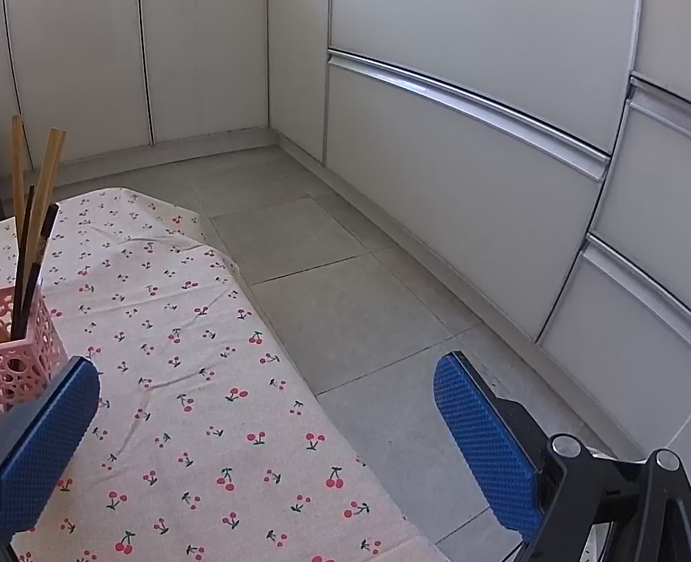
1. I want the one farther from the camera, point (579, 75) or point (134, 138). Answer in a sentence.
It would be point (134, 138).
2. In terms of distance to the camera, which is greater: point (449, 396) or point (439, 431)? Tell me briefly.
Point (439, 431), by depth.
3. how far away is point (31, 412) from the camera in this shot
Round it. Tell me briefly.
0.07 metres or so.
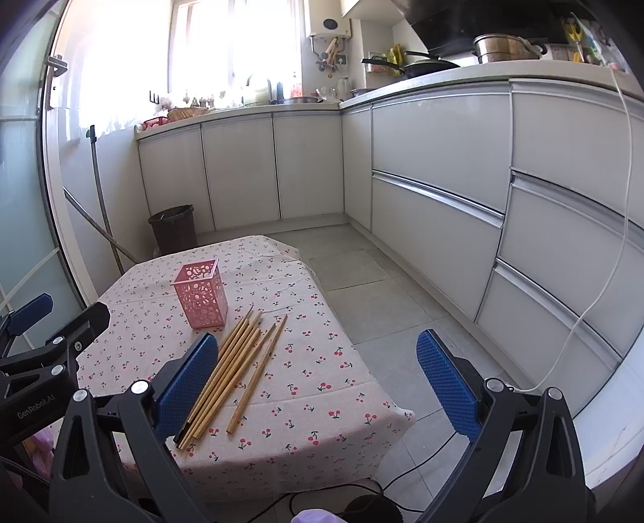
4. I want the one farther from the camera, point (403, 149) or point (457, 154). Answer in a sentence.
It would be point (403, 149).
5. In terms of distance to the camera, which is greater: point (362, 123) or point (278, 156)? Tell me briefly.
Point (278, 156), by depth.
6. how far away is point (173, 243) from the camera in this shot
Round it. Tell me briefly.
1.08 metres or so.
